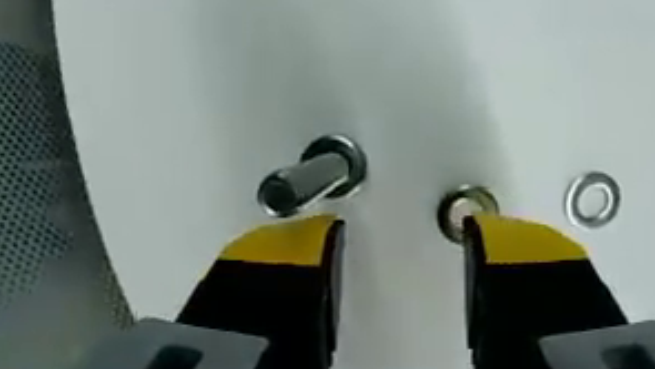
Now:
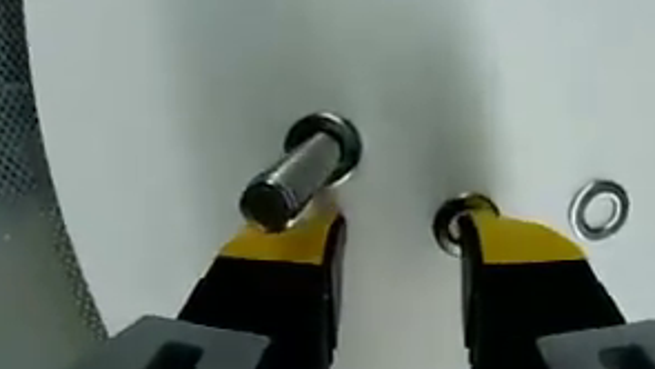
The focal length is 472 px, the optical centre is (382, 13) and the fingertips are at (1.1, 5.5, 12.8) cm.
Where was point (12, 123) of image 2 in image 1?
[54, 194]
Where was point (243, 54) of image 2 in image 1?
[256, 94]
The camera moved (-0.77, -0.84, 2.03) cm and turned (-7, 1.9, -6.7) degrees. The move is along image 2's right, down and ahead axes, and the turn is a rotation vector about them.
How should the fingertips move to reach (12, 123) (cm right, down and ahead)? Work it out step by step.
Same point in image 1: (54, 194)
Lens distortion: too large to triangulate
Depth ≈ 14.1 cm
Right of the camera ≈ -14.7 cm
Down from the camera ≈ 4.4 cm
Offset = (right, down, depth) − fingertips = (-14.7, 4.4, 14.1) − (1.1, 5.5, 12.8) = (-15.8, -1.1, 1.3) cm
If I closed now, would that point be between the fingertips? no
